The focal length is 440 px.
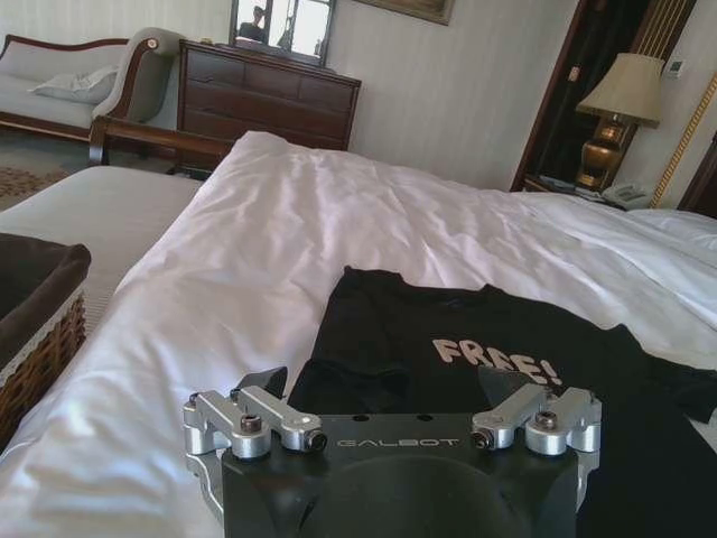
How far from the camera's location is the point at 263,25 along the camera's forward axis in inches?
122.16

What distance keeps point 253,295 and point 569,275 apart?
0.73 metres

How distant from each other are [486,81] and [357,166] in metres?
2.53

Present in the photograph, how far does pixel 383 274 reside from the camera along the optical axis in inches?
28.58

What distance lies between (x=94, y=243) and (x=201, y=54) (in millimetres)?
2243

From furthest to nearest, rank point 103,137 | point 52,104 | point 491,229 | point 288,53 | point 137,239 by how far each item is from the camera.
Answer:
point 288,53 → point 52,104 → point 103,137 → point 491,229 → point 137,239

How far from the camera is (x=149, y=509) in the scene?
0.942 ft

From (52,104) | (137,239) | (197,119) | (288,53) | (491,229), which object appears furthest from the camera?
(288,53)

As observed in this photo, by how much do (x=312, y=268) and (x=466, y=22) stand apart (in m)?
3.34

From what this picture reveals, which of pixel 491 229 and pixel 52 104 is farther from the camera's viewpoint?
pixel 52 104

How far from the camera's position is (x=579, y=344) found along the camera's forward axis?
2.151ft

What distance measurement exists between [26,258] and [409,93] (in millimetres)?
3386

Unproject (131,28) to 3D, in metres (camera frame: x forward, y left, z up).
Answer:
(3.028, 1.577, 1.699)

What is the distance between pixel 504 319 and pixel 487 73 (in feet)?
11.02

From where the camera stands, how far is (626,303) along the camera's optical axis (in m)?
0.87

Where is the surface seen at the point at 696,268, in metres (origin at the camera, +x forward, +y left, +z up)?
(1.043, -0.800, 0.015)

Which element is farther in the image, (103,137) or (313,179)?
(103,137)

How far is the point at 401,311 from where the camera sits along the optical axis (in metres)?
0.63

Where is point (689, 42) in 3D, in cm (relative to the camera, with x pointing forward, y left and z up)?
(232.3, -174.2, 122.9)

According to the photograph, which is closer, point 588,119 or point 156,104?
point 156,104

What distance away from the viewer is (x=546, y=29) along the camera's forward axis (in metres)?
3.40

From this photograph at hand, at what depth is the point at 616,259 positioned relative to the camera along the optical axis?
3.659 ft

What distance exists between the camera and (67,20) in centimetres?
295.8
